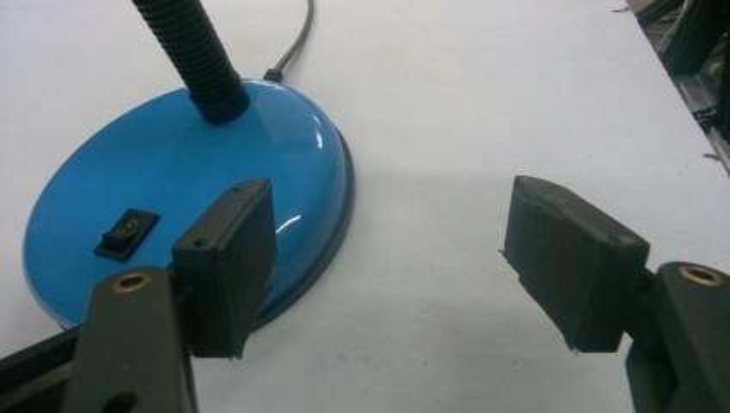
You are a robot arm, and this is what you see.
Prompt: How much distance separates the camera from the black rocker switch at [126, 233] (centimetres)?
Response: around 13.7cm

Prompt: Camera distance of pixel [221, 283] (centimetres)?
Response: around 6.9cm

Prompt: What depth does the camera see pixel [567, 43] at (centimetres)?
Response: around 21.5cm

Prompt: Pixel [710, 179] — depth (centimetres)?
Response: around 15.0cm

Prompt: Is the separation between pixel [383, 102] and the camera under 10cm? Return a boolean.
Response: false

